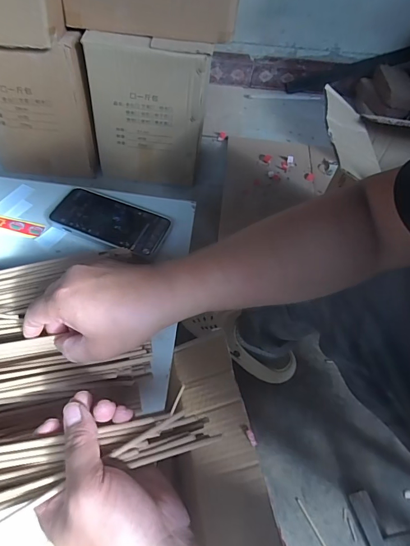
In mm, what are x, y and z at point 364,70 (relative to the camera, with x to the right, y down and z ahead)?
(657, -855, 1491)

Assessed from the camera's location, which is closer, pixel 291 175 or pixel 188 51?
pixel 188 51

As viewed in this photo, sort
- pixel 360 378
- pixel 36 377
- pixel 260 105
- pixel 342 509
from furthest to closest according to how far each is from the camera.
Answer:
pixel 260 105 > pixel 342 509 > pixel 360 378 > pixel 36 377

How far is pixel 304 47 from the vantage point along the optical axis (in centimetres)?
139.9

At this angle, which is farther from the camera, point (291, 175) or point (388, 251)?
point (291, 175)

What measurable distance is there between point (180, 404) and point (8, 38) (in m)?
0.883

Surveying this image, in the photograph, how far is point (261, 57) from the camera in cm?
142.1

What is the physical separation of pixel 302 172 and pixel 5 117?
94.5 centimetres

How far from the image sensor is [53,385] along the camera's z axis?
0.339 m

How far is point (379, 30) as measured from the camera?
4.408 ft

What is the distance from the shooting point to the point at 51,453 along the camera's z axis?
0.951 ft

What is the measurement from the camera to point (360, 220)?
0.344 metres

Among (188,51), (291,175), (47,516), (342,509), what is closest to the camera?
(47,516)

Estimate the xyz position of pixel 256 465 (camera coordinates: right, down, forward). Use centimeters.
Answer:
(6.1, 24.0, 50.0)

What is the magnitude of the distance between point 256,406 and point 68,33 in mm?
998

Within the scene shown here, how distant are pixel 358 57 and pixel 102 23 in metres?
1.083

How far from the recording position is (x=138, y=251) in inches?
18.04

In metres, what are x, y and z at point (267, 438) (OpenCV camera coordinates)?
(0.121, 0.326, 0.790)

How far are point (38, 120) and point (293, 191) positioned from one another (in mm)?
810

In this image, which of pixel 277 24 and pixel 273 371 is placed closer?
pixel 273 371

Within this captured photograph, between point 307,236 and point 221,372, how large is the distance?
0.966 feet

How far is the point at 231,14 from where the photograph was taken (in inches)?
31.83

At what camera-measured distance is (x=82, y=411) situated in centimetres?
28.8
